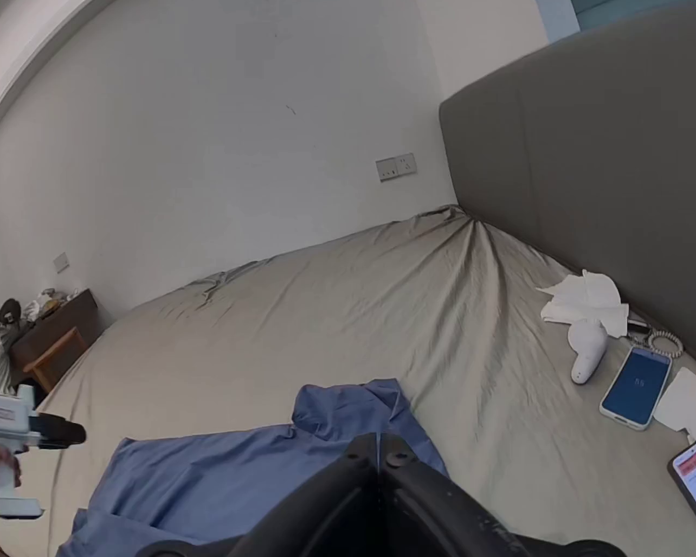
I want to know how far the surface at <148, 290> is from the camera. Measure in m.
1.595 metres
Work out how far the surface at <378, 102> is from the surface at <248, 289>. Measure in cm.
97.6 centimetres
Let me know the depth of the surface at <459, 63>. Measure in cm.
93.6 centimetres
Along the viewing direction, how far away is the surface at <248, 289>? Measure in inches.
44.7 inches
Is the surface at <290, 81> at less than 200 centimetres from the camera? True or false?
True
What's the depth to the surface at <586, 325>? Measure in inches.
14.6 inches
